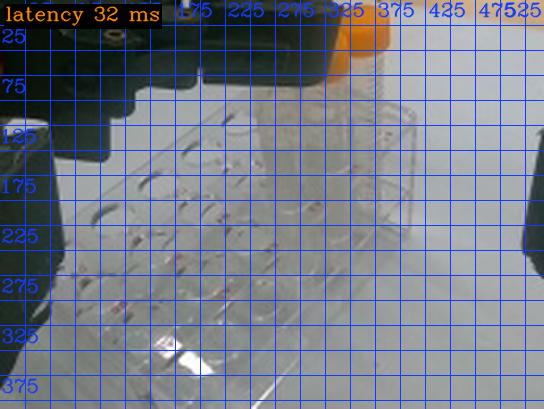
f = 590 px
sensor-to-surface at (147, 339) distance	186 mm.
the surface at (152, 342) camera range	185 mm.
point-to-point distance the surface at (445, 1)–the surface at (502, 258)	301 mm.
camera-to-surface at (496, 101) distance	359 mm.
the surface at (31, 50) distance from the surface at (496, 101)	299 mm.
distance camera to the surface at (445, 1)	497 mm.
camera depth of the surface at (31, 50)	130 mm.
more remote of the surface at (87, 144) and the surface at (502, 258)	The surface at (502, 258).
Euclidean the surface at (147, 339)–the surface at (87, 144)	69 mm.
